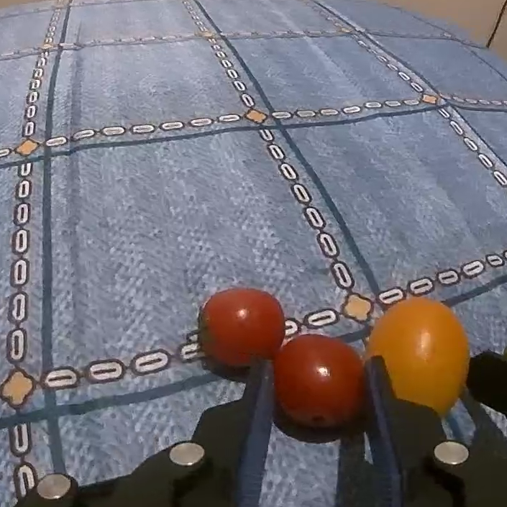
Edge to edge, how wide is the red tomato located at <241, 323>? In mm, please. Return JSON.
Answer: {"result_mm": 26}
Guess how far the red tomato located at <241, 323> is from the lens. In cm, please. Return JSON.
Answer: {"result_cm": 13.1}
